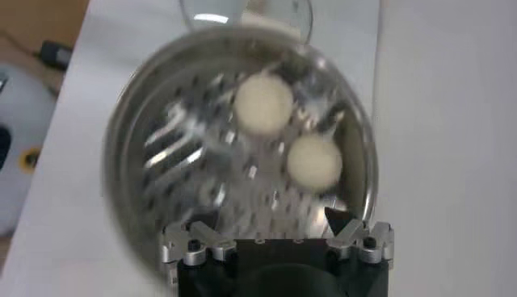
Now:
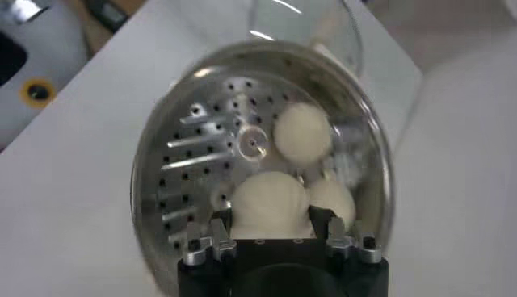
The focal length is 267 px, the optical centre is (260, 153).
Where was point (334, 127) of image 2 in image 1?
[295, 84]
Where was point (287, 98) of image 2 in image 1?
[239, 77]
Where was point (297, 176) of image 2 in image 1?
[275, 146]
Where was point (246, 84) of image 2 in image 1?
[194, 80]
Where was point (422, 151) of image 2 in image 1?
[402, 67]
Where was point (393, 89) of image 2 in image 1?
[352, 16]
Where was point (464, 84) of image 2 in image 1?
out of view
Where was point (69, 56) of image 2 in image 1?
[45, 115]
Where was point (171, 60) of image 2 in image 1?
[124, 86]
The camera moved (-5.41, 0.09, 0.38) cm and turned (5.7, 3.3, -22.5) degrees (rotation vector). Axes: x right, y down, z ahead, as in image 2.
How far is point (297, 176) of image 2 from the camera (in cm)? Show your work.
Match in image 1: (275, 146)
Lens distortion: small
Corrected for the turn = (275, 146) rotated by (-5.7, -3.3, 22.5) degrees = (256, 175)
Shift in x = 256 - 297 = -41 px
Pixels from centre = 256 - 260 = -4 px
Depth = (focal length · move right - pixels from centre · move ahead) / shift = (267 · (-5.41) - (-4) · 0.38) / (-41) = (-1444.47 - (-1.52)) / (-41) = -1442.95 / (-41) = 35.2 cm
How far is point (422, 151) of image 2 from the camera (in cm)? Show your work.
Match in image 1: (402, 67)
Lens distortion: small
Corrected for the turn = (402, 67) rotated by (-5.7, -3.3, 22.5) degrees = (397, 152)
Shift in x = 397 - 422 = -25 px
Pixels from centre = 397 - 260 = 137 px
Depth = (focal length · move right - pixels from centre · move ahead) / shift = (267 · (-5.41) - 137 · 0.38) / (-25) = (-1444.47 - 52.06) / (-25) = -1496.53 / (-25) = 59.9 cm
